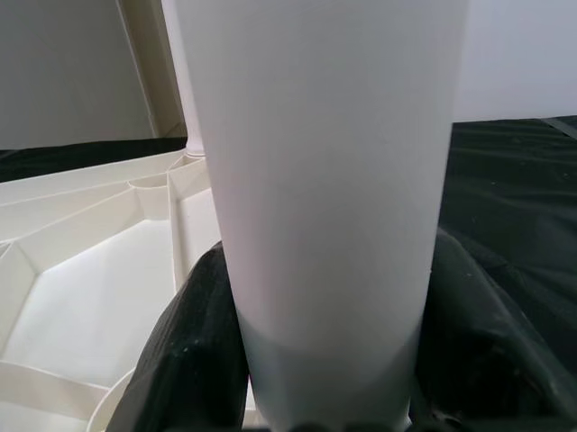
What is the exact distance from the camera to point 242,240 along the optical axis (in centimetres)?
5.6

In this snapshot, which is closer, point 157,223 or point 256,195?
point 256,195

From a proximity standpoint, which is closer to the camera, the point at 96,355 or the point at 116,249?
the point at 96,355

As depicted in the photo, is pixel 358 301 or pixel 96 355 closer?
pixel 358 301

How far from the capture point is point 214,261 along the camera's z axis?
0.239ft

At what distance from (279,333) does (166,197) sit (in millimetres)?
260

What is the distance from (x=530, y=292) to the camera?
0.630 ft

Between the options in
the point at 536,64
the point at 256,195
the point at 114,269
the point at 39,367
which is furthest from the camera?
the point at 536,64

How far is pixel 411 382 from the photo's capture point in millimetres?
67

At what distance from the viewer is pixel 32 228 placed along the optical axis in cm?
27.0

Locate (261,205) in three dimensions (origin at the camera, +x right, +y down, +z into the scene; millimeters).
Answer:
(-4, -1, 53)

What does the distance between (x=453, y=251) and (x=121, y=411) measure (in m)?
0.06

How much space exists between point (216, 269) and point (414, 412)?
0.151ft

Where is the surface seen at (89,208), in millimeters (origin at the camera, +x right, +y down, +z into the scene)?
(-147, -2, 268)

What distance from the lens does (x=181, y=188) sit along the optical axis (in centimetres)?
30.5

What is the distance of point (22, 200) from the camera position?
28.8cm

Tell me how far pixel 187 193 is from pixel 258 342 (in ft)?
0.86

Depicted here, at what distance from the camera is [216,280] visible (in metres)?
0.07

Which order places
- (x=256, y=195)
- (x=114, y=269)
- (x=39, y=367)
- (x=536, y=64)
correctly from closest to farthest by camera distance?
1. (x=256, y=195)
2. (x=39, y=367)
3. (x=114, y=269)
4. (x=536, y=64)

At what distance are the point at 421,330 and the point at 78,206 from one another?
29.2cm

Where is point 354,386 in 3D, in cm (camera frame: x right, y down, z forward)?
(1.1, 2.9, 6.0)

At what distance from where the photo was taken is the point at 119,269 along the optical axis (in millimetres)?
244

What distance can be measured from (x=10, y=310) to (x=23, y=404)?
0.229 ft
